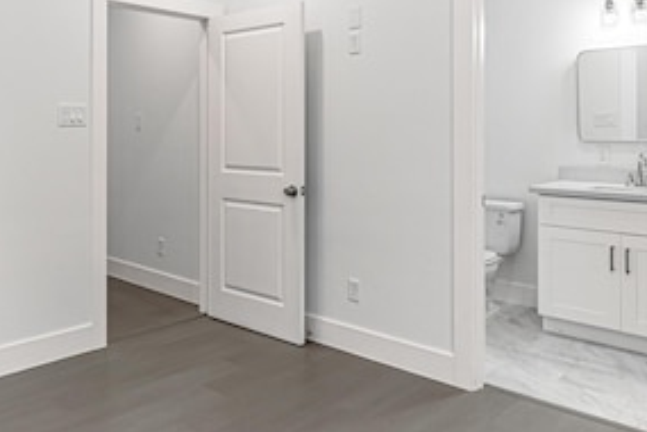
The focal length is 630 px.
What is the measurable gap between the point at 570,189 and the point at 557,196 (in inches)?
3.4

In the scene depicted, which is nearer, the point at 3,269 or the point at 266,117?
the point at 3,269

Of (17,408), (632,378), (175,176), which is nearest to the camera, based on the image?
(17,408)

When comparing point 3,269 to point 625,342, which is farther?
point 625,342

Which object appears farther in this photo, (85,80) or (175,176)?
(175,176)

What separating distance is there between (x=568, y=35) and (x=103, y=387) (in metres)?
3.71

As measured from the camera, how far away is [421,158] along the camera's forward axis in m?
3.28

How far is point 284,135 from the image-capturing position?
364 centimetres

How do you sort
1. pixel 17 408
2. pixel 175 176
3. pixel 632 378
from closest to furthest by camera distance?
pixel 17 408 → pixel 632 378 → pixel 175 176

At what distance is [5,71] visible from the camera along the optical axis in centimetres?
296

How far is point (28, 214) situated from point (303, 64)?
5.60ft

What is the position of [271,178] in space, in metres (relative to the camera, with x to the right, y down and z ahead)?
(-0.33, -0.24, 3.76)

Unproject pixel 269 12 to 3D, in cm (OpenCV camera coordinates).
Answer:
(-33, -123, 361)

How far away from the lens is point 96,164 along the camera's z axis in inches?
134

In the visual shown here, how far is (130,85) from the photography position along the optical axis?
16.2 ft

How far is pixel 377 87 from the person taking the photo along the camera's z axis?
3.40 m

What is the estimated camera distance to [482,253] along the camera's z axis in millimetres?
3163

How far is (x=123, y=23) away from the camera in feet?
16.1

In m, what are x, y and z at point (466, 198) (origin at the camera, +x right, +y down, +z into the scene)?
(0.67, -0.11, 3.13)

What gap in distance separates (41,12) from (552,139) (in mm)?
3479

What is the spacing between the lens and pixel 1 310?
123 inches

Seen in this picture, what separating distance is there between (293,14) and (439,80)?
949 mm

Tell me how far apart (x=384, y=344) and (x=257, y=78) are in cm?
168
